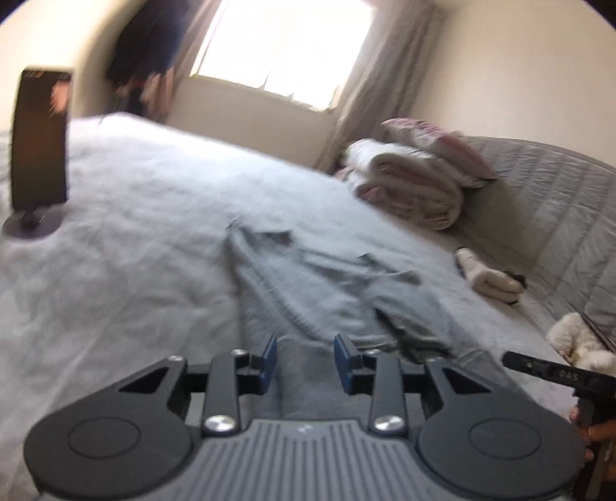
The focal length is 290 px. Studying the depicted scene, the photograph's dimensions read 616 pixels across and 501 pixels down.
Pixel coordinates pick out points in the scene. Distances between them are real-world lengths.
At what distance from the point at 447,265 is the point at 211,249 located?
24.28 inches

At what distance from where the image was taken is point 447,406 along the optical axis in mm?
64

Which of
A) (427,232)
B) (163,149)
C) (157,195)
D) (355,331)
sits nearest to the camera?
(355,331)

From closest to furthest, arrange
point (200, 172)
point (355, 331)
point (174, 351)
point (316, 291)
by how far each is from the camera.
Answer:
point (174, 351)
point (355, 331)
point (316, 291)
point (200, 172)

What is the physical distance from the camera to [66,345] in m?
0.131

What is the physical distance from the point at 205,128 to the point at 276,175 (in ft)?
5.501

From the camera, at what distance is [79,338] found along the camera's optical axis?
14.1 centimetres

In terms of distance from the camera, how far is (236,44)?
195.4cm

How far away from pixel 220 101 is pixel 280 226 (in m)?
2.236

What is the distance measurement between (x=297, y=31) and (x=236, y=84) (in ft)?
2.571

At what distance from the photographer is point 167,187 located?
476mm

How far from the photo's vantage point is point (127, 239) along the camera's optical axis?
0.878ft

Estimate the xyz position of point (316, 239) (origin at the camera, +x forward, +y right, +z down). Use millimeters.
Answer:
(500, 20, -54)

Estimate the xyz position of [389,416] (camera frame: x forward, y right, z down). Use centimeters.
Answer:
(6.5, 2.2, 3.7)

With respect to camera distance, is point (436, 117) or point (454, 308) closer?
point (454, 308)

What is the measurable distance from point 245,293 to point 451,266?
25.02 inches

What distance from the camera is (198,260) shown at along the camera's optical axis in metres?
0.293

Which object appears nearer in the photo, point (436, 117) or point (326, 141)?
point (436, 117)

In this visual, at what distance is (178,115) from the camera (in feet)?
6.844

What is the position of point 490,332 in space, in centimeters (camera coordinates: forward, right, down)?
(40.8, 31.6, 10.5)

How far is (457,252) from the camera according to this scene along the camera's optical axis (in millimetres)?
708

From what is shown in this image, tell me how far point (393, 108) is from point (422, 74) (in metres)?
0.510

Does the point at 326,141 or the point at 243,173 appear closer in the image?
the point at 243,173
